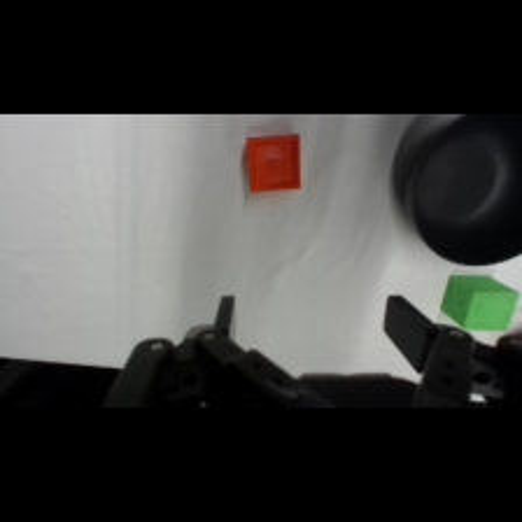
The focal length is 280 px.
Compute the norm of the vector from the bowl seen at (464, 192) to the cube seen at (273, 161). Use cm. The distance is about 25.0 cm.
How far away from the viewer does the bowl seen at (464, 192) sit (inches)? That's 14.0 in.
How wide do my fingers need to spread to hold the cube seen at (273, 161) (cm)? Probably around 5.4 cm.
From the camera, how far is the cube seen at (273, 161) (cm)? I'd estimate 29.9 cm.
